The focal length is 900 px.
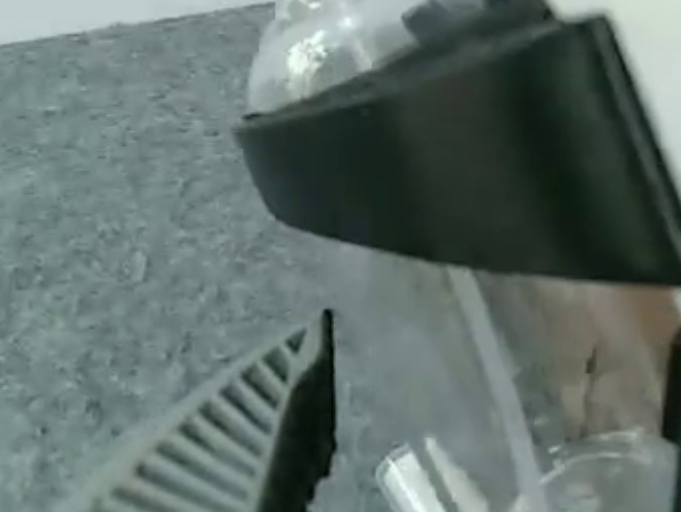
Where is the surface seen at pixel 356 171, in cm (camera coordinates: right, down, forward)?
(0.2, -0.9, 9.3)

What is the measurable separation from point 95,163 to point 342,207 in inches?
10.64

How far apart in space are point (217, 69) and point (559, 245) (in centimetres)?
32.9

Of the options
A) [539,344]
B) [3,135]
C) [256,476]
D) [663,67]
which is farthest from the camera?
[3,135]

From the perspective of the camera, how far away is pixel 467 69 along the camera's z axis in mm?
73

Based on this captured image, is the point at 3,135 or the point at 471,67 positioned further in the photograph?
the point at 3,135

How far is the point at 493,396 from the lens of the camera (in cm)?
12.6

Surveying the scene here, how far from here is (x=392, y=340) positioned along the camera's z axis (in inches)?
5.24

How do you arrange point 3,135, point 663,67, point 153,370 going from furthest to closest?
point 3,135, point 153,370, point 663,67

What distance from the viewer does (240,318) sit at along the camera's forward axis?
293 millimetres

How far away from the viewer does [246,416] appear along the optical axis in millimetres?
105

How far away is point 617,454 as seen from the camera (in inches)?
5.12

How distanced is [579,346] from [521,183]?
0.181 feet

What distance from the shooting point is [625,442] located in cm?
13.0

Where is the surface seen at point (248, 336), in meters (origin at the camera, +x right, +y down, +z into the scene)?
(-0.028, 0.025, 0.289)

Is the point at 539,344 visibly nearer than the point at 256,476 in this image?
No

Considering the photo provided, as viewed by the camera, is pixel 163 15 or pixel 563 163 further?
pixel 163 15

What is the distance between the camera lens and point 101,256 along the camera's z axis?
12.53 inches

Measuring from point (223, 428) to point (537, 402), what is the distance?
4.6 cm

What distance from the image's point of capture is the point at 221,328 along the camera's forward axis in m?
0.291

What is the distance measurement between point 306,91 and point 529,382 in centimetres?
5.1

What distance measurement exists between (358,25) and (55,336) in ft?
0.672

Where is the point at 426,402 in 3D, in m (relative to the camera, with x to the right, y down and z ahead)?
(0.013, 0.022, 0.135)
